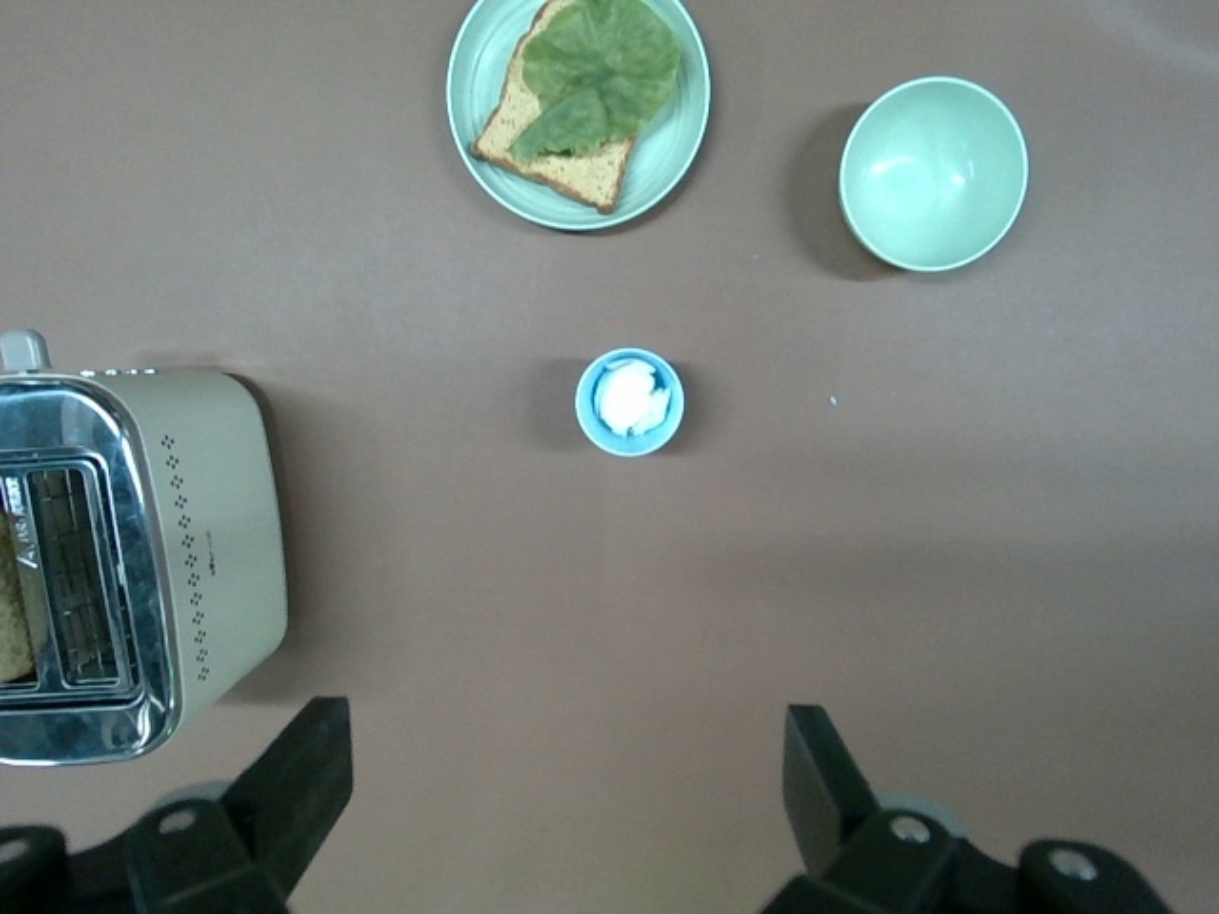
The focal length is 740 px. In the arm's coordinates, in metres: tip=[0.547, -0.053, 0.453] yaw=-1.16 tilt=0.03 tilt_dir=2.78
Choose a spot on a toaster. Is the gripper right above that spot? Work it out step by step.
Toaster: pixel (141, 543)
Spot straight below the gripper: (614, 480)
Offset right in the image ≈ -0.292 m
Offset up in the image ≈ -0.012 m
Image right, in the arm's axes = (cos(yaw), sin(yaw)) = (cos(-1.16), sin(-1.16)) = (0.399, -0.917)
Image up, in the arm's axes = (-sin(yaw), cos(yaw)) = (0.917, 0.399)
Move = offset right · image right + offset up · image up = -0.292 · (0.399, -0.917) + (-0.012) · (0.917, 0.399) = (-0.128, 0.263) m
Goal = tip + move = (0.547, -0.053) + (-0.128, 0.263) = (0.419, 0.210) m
Distance to move = √((-0.128)² + 0.263²) = 0.292 m
Lined up (within 0.02 m)? 0.292 ≥ 0.02, so no
